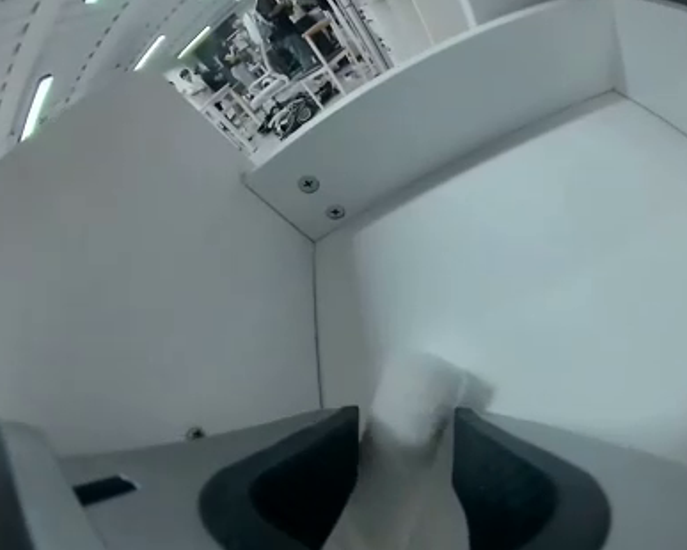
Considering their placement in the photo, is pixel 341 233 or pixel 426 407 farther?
pixel 341 233

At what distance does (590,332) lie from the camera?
0.08 m

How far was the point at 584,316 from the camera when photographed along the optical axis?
8.0 centimetres

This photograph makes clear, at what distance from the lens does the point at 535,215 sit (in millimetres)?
112

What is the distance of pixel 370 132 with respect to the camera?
15.0cm

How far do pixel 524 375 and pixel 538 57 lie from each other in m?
0.18

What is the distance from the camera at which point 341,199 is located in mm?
185

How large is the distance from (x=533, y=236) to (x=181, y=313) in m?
0.16

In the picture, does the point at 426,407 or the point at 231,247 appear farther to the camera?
the point at 231,247

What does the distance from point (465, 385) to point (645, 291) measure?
88 millimetres

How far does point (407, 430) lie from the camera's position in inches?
3.82

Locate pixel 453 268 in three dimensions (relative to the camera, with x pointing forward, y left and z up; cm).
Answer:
(13.0, -5.6, 0.3)

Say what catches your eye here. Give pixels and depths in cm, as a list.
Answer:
- open drawer (615, 270): 7.7 cm

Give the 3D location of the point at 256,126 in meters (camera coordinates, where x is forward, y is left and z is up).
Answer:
(3.812, 1.380, 2.195)

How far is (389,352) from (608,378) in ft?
0.33

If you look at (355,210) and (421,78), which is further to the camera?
(355,210)

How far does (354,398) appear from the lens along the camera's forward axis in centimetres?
13.7

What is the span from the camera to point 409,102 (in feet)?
0.45
